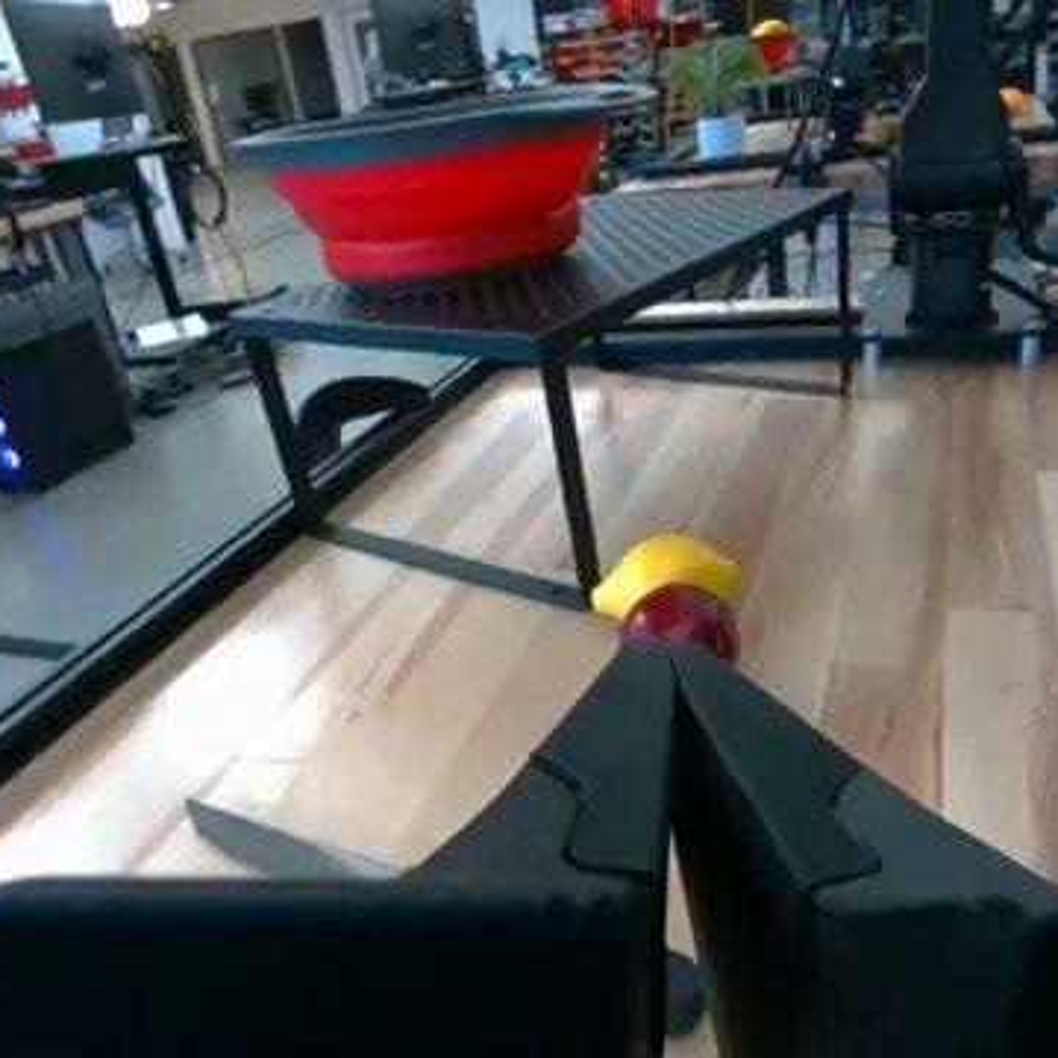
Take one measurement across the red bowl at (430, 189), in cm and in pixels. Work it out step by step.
True size ≈ 8.2 cm
Edges: (440, 108), (463, 277)
Size in pixels = √((463 − 440)² + (277 − 108)²) = 171 px
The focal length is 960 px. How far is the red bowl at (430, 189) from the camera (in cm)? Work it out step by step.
Distance from the camera = focal length × true size ÷ size in pixels = 960 × 8.2 ÷ 171 = 46.0 cm
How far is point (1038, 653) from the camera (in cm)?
38.2
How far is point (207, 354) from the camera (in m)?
4.17
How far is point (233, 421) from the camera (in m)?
3.65
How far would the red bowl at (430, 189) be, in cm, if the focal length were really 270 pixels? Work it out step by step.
Distance from the camera = focal length × true size ÷ size in pixels = 270 × 8.2 ÷ 171 = 12.9 cm
